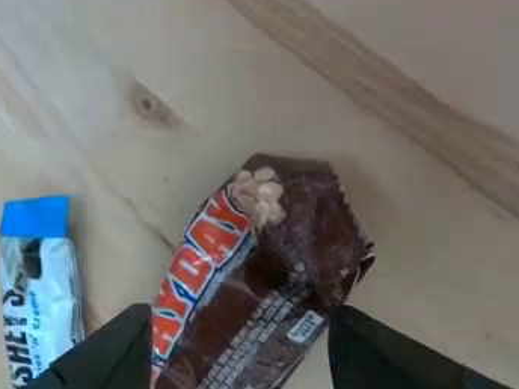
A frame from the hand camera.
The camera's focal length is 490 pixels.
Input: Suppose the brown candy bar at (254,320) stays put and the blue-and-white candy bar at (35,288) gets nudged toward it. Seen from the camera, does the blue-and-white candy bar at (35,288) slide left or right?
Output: right
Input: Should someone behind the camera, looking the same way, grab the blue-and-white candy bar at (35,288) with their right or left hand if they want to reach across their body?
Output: right
